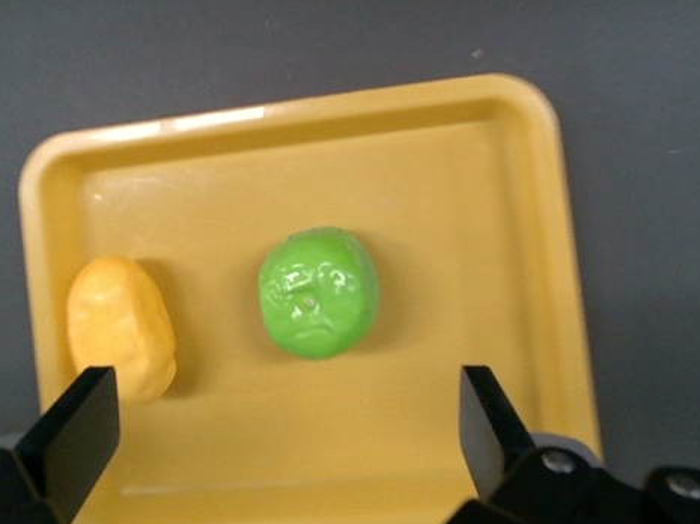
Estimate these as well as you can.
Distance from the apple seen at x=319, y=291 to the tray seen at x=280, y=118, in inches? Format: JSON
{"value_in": 4.4}
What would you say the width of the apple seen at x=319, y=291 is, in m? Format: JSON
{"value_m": 0.066}
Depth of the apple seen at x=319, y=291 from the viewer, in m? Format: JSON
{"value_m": 0.305}
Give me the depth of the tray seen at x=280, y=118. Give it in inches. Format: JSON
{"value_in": 14.0}
